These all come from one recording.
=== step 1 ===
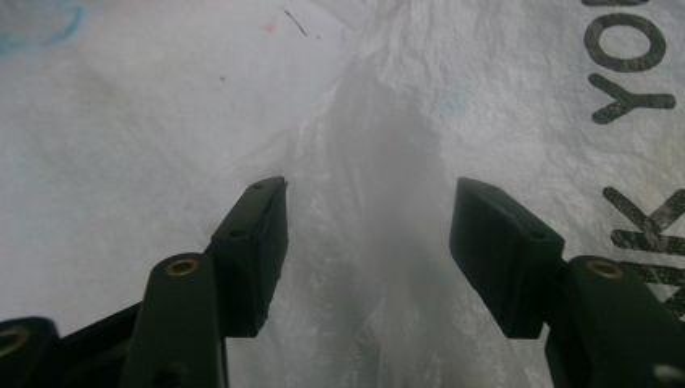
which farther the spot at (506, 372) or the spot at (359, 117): The spot at (359, 117)
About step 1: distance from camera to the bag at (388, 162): 12.9 cm
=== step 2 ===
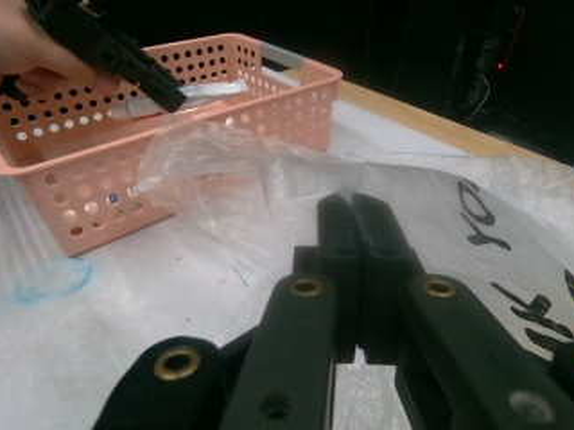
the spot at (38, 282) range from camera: 28.9 cm
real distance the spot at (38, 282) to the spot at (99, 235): 5.0 cm
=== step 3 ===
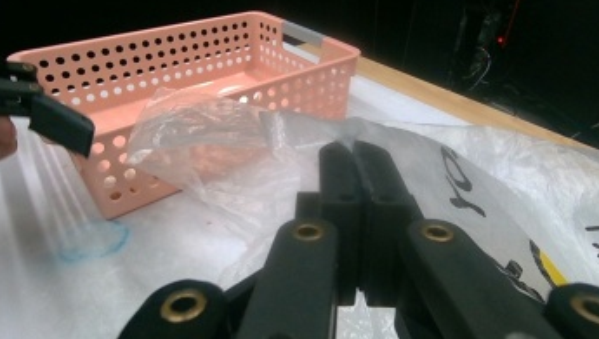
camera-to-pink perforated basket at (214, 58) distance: 51.2 cm
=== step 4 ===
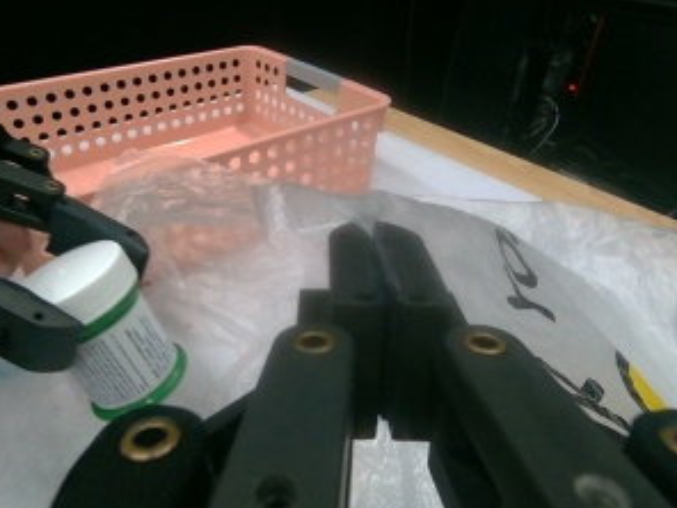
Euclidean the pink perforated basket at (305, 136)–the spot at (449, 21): 112.0 cm
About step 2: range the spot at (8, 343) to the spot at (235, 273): 14.2 cm
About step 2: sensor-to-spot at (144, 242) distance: 31.8 cm
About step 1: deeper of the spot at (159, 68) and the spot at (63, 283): The spot at (159, 68)
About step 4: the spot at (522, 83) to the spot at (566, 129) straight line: 27.0 cm
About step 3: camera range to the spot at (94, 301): 25.3 cm
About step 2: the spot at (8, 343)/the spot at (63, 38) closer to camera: The spot at (8, 343)
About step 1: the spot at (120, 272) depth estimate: 11.7 cm
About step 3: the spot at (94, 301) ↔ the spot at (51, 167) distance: 18.1 cm
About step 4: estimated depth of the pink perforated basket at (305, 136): 35.4 cm
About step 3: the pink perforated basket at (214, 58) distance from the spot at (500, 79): 172.8 cm
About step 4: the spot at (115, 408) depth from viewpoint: 17.6 cm
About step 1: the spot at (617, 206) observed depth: 11.4 cm
